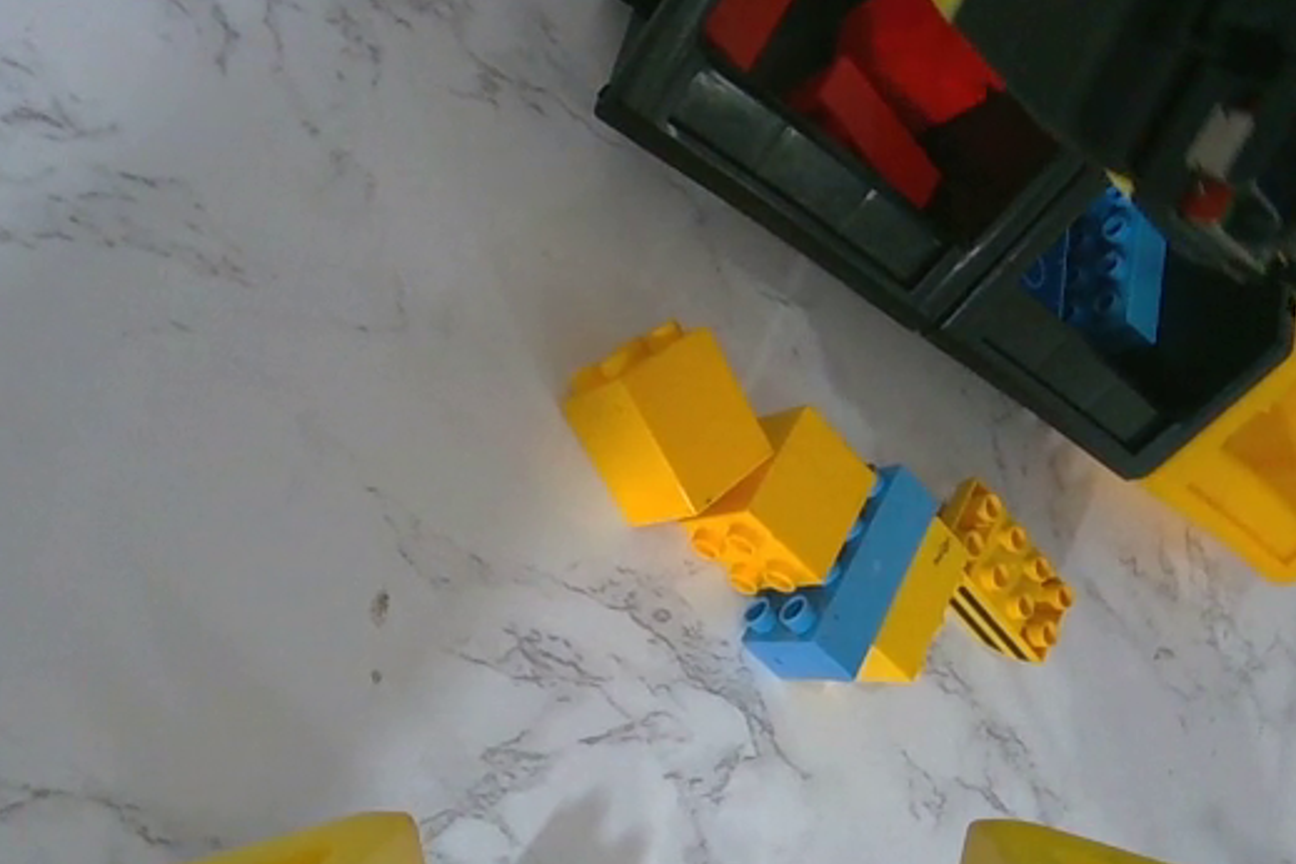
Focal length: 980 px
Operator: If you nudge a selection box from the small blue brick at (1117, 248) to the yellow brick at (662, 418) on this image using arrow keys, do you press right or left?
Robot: left
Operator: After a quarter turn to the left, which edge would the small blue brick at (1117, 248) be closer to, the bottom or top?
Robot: top
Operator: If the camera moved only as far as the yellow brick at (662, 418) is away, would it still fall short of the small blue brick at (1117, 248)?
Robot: yes
